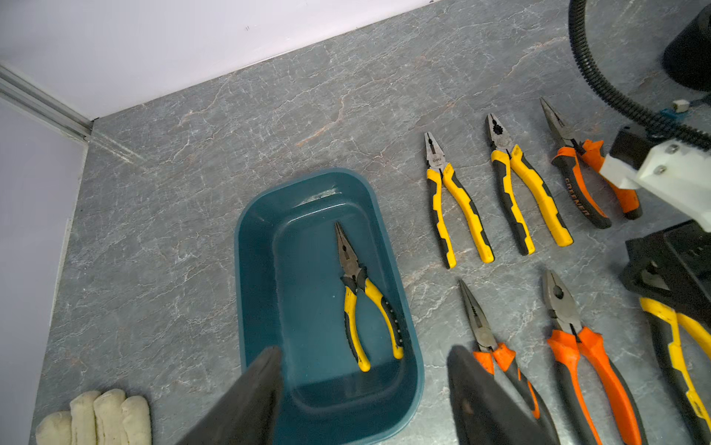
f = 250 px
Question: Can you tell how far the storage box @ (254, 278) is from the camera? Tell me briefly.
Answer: The camera is separated from the storage box @ (254, 278) by 285 mm.

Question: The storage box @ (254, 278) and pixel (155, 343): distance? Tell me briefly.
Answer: The straight-line distance between the storage box @ (254, 278) and pixel (155, 343) is 181 mm.

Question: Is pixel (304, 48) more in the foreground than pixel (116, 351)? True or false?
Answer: False

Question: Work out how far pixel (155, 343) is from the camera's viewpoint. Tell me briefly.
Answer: The depth of pixel (155, 343) is 330 mm.

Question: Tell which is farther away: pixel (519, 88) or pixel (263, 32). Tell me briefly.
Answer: Comparing how far pixel (519, 88) and pixel (263, 32) are from the camera, the farther is pixel (263, 32).

